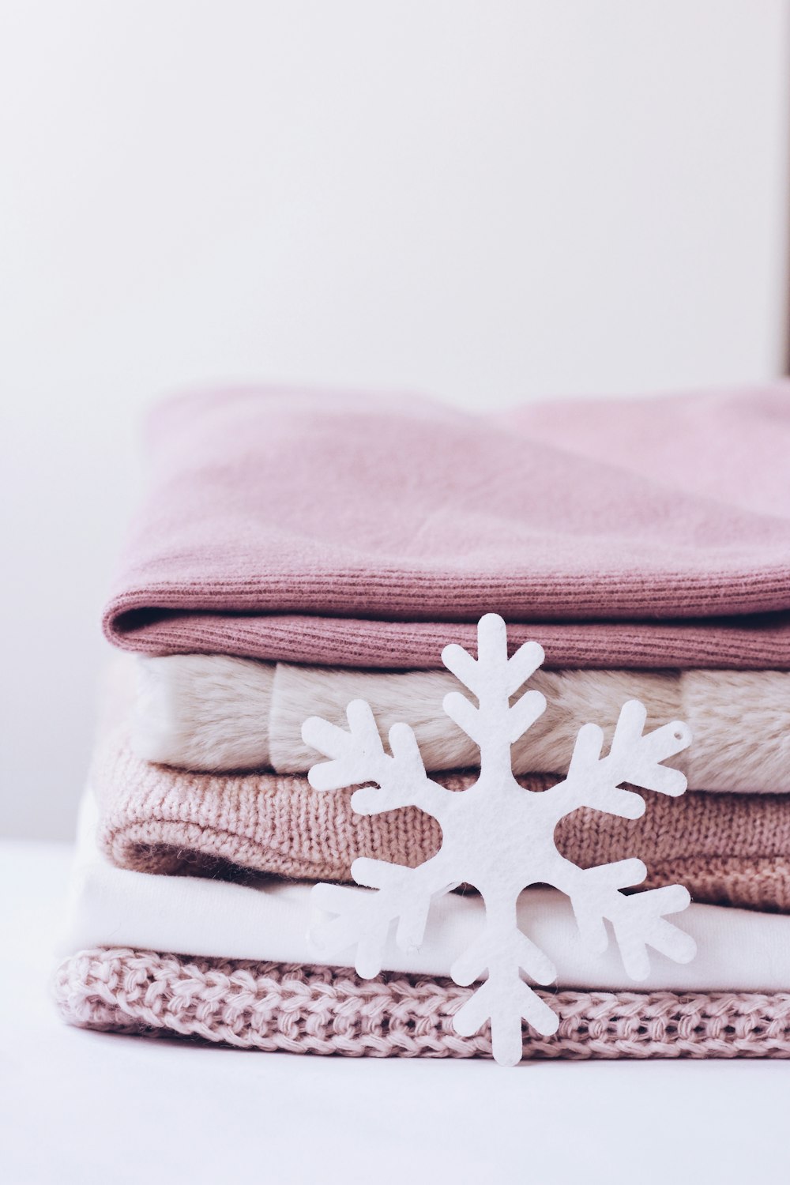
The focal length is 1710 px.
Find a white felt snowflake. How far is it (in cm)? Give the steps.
Pixel: (498, 838)
Opposite edges: (366, 703), (633, 976)
Span in the image = √((633 - 366)² + (976 - 703)²) = 382 px
Real span ≈ 9.7 cm
Distance = focal length · real span / span in the image = 1710 · 9.7 / 382 = 43.4 cm
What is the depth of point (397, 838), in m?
0.45
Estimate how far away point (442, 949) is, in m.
0.45
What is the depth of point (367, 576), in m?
0.45
